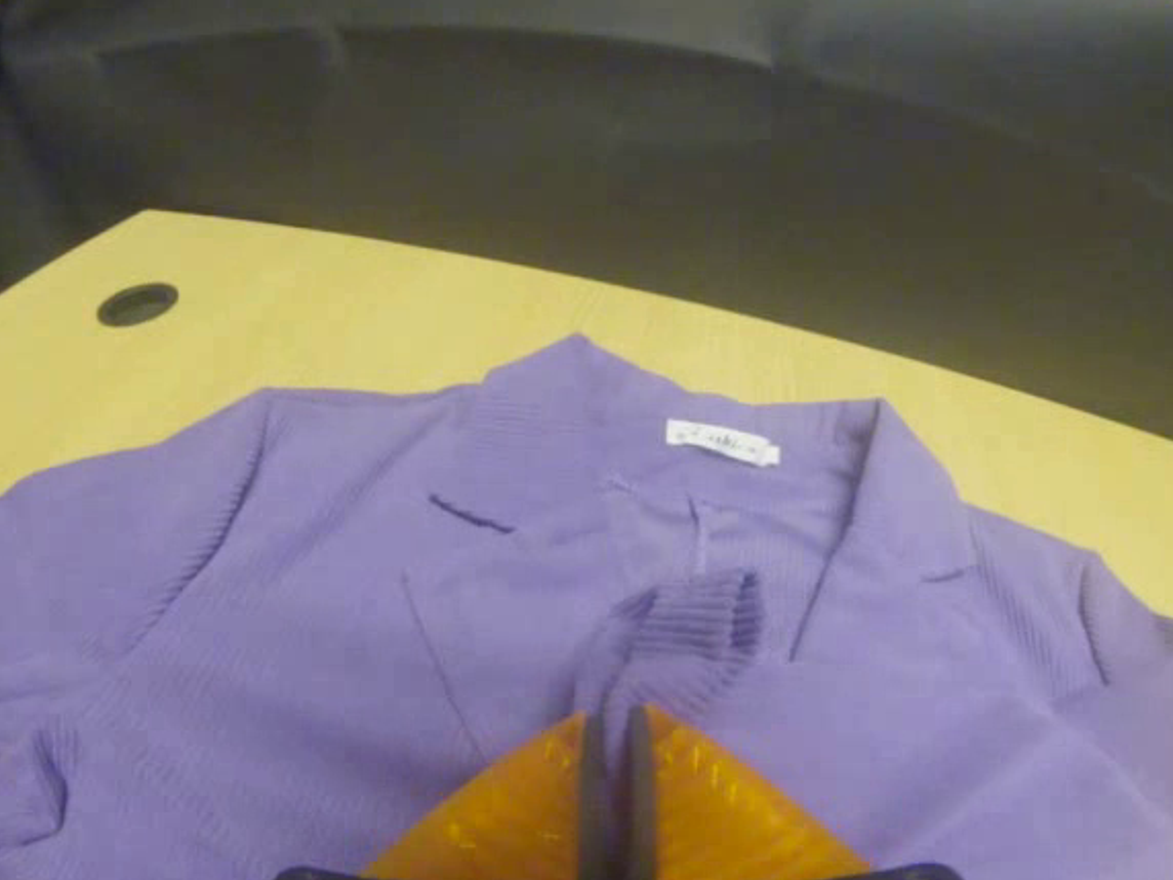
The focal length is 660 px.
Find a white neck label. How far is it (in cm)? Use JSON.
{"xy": [720, 442], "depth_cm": 28.9}
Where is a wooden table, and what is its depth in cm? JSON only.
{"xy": [1141, 501], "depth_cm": 31.6}
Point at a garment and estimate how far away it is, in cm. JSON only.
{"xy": [279, 645], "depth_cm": 17.4}
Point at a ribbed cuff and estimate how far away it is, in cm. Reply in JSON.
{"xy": [690, 641], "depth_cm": 17.6}
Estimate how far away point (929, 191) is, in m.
0.327
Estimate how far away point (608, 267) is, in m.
0.405
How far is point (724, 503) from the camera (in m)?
0.260
